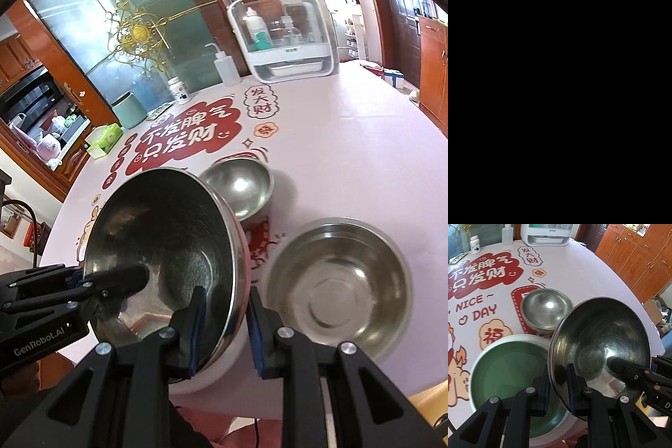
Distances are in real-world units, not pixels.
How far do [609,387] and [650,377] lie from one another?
60 mm

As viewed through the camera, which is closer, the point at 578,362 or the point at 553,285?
the point at 578,362

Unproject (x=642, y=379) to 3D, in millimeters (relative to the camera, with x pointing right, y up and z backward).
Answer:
(84, -44, -93)

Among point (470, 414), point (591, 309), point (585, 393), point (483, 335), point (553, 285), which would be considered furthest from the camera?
point (553, 285)

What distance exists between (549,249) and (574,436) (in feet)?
2.355

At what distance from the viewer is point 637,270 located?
128.9cm

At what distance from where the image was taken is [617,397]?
0.396 ft

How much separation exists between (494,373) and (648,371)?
22.7cm

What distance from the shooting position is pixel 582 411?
0.064 meters

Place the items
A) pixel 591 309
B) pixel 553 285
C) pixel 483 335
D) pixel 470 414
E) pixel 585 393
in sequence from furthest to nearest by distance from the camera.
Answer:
1. pixel 553 285
2. pixel 483 335
3. pixel 470 414
4. pixel 591 309
5. pixel 585 393

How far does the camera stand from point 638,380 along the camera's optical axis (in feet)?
0.326

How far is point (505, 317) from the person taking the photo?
0.878 feet

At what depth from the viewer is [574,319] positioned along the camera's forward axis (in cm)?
12.3

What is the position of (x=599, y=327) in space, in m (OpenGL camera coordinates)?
(0.049, 0.011, -0.140)

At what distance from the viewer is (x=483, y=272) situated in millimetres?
323

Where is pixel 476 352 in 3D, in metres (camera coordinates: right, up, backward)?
(-0.184, -0.036, -0.212)

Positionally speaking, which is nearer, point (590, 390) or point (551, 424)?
point (590, 390)

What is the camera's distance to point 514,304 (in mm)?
290

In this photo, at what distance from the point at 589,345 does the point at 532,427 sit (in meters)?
0.169

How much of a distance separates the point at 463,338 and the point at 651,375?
350mm

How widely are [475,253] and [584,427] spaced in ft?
2.636

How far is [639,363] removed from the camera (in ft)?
0.407
